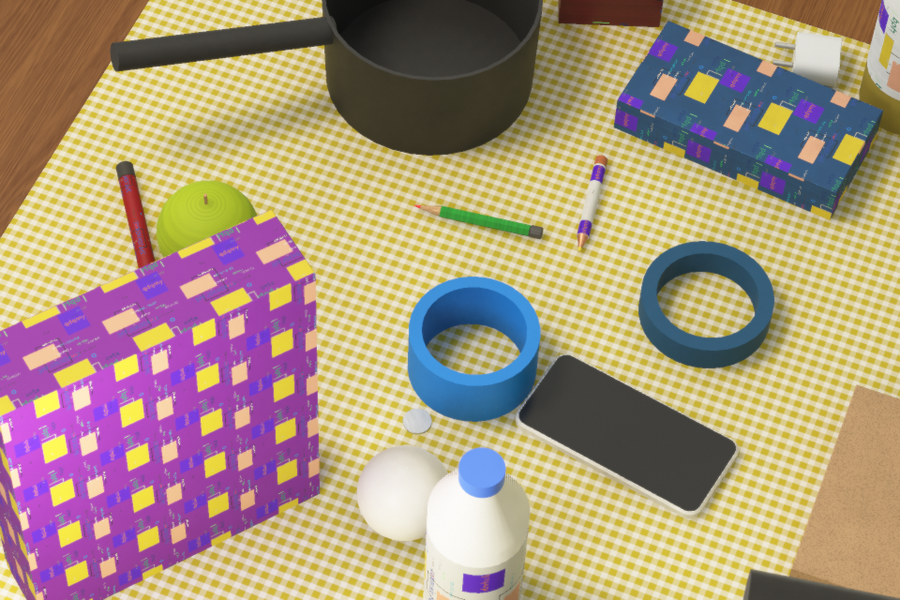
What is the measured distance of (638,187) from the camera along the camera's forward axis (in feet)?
6.636

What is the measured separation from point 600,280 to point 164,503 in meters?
0.405

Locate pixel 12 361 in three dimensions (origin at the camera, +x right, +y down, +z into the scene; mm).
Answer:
(-266, 37, 1589)

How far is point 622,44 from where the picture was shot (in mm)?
2104

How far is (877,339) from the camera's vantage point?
1948 millimetres

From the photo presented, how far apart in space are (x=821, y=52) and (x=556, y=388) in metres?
0.380

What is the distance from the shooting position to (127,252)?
197.2 centimetres

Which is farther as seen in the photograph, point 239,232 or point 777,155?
point 777,155

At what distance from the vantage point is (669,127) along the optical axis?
201.9 centimetres

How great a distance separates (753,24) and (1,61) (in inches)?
56.02

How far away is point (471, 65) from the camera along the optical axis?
2081mm

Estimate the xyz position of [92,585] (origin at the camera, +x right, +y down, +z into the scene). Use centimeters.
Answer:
(-24.3, 19.4, 178.1)

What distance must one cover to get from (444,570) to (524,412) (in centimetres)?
20.0

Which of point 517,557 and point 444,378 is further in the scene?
point 444,378

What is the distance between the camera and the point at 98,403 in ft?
5.291

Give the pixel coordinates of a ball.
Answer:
(398, 491)

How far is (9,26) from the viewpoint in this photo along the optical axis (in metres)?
3.320

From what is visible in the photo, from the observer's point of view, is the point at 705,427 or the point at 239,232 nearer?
the point at 239,232
